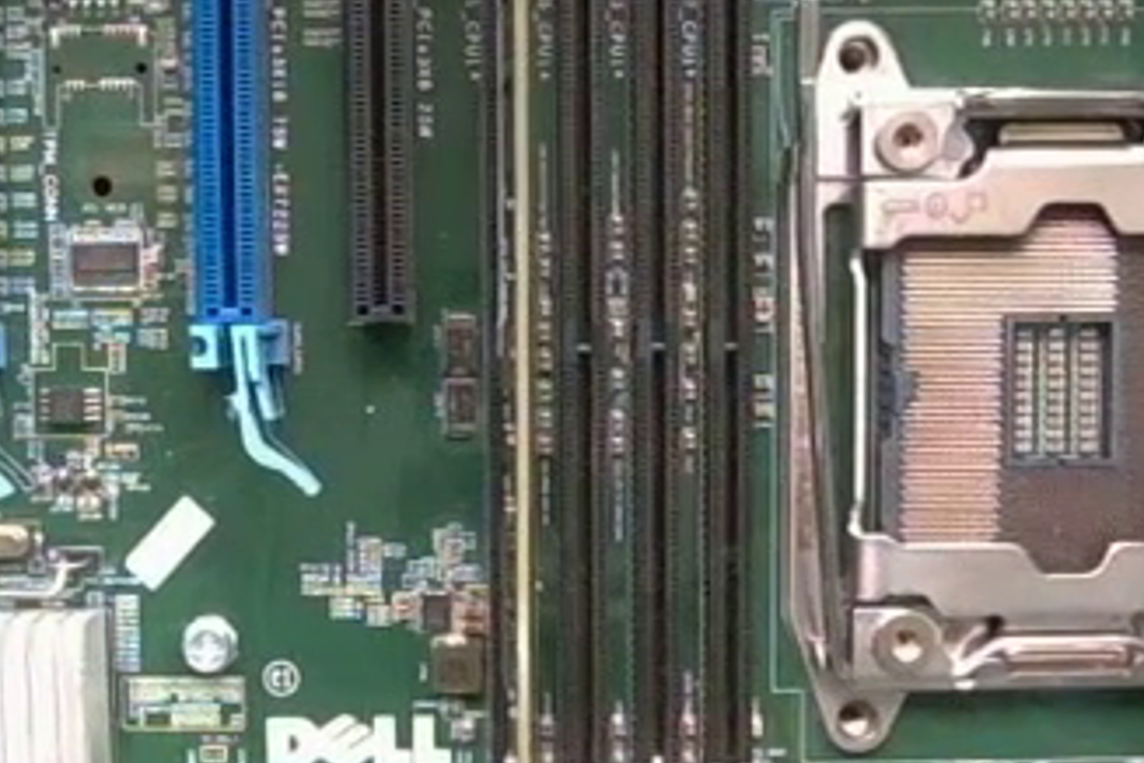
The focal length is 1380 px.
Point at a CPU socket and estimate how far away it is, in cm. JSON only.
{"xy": [1058, 309], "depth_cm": 19.3}
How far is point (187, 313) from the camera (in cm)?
19.6
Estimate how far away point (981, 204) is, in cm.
19.0
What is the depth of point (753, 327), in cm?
19.5
